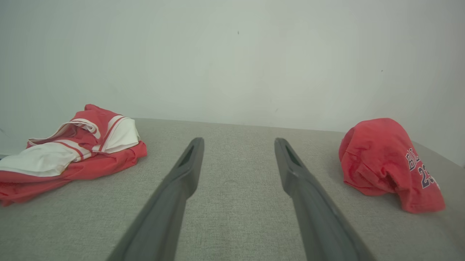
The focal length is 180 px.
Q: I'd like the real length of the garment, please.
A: 6.3 inches end to end.
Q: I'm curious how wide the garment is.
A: 4.3 inches wide.
